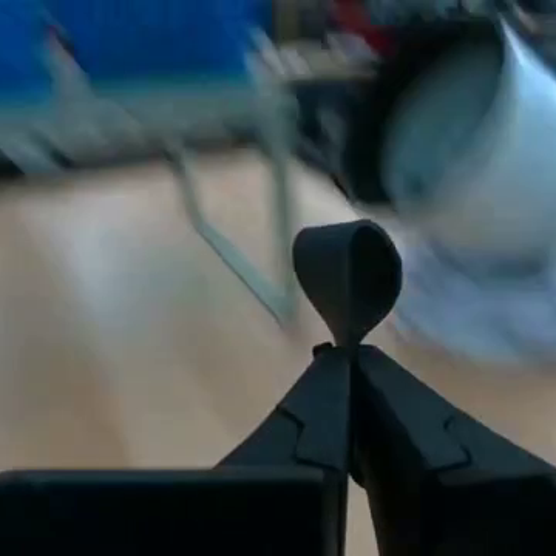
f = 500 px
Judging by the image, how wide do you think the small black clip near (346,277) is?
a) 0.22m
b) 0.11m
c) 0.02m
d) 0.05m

c

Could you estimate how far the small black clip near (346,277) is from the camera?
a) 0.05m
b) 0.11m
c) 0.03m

b

